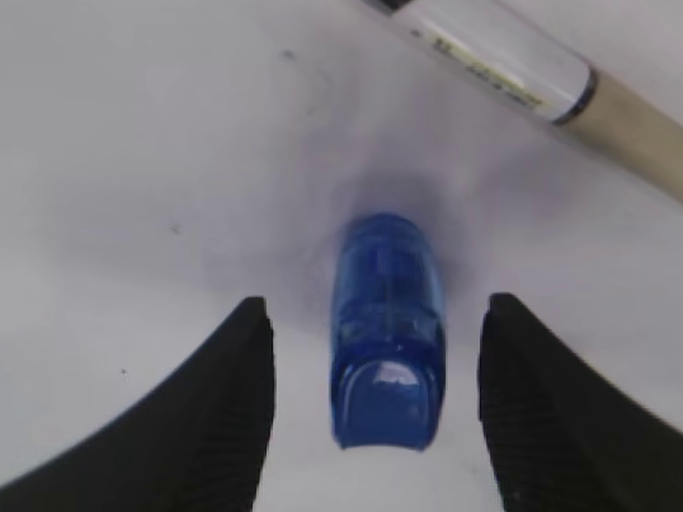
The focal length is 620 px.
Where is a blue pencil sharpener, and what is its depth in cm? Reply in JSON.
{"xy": [386, 329], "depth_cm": 9.9}
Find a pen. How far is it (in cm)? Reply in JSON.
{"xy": [531, 81], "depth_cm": 10.4}
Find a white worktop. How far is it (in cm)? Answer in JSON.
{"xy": [123, 93], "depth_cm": 11.5}
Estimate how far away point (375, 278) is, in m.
0.11
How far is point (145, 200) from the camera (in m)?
0.13
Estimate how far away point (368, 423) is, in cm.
10.4
